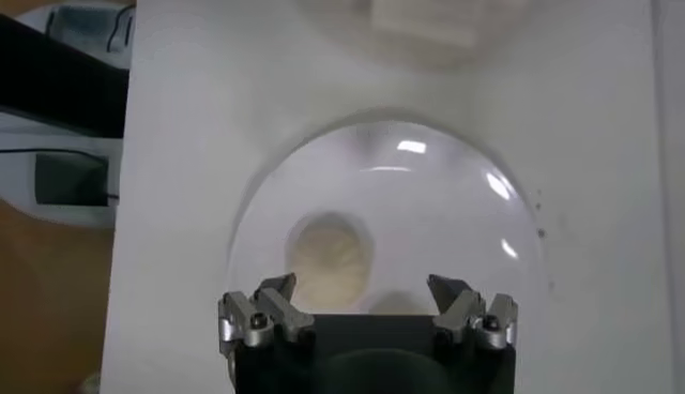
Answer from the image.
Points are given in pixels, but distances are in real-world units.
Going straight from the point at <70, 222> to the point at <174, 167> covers 71.3 centimeters.
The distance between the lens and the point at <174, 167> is 35.4 centimeters.
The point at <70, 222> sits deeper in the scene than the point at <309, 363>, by 71.9 centimeters.
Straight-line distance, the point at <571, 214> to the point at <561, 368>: 16.3 centimeters.
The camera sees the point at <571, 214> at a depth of 38.0 centimeters.
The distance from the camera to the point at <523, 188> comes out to 37.9 centimeters.
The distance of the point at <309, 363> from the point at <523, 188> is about 33.0 centimeters.
